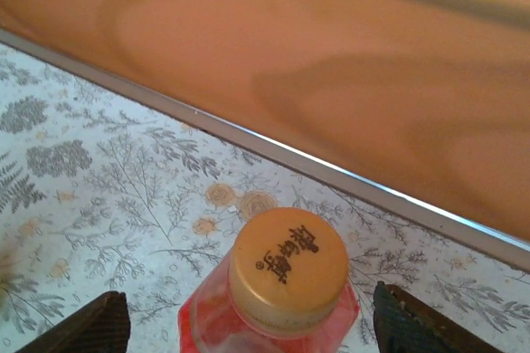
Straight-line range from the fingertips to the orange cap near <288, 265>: 1.9 cm.
